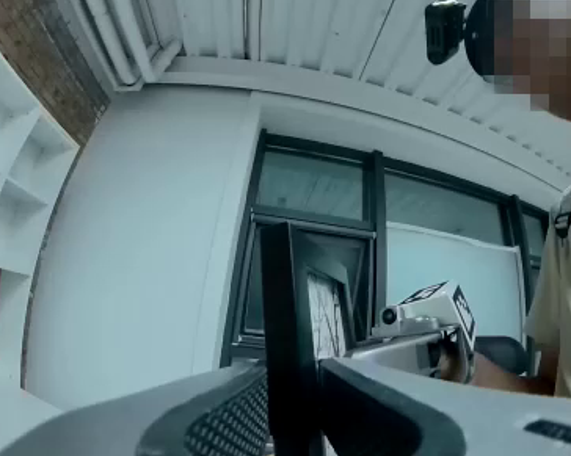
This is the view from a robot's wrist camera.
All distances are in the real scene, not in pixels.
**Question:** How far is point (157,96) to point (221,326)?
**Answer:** approximately 5.4 feet

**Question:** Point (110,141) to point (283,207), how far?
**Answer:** approximately 4.3 feet

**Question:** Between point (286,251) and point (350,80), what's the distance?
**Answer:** approximately 6.3 feet

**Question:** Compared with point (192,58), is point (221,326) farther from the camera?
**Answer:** no

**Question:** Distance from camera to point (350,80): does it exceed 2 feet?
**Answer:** yes

